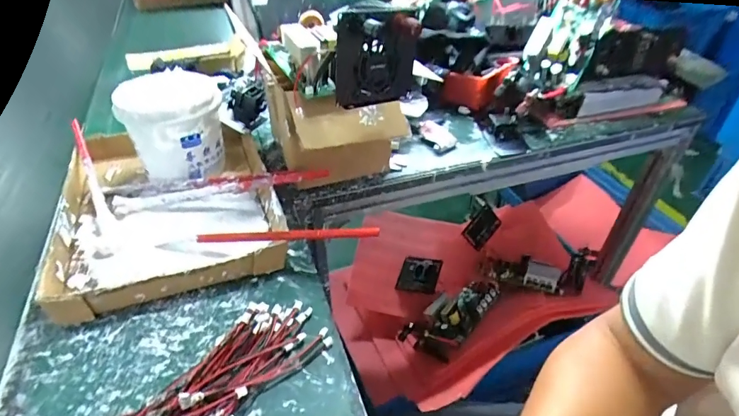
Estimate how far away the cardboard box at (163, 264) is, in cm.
55.3
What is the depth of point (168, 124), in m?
0.534
